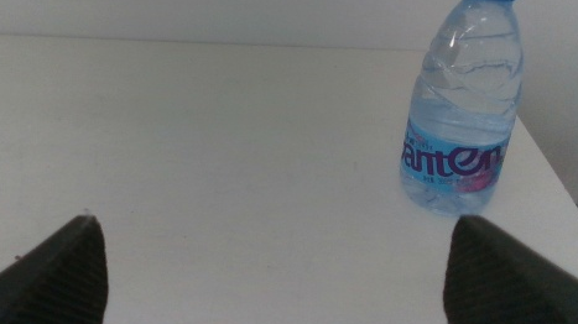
Measured against the claw, the bottle lies right.
In the pointing direction, the distance still to close between the jaws and the bottle is 23.1 cm.
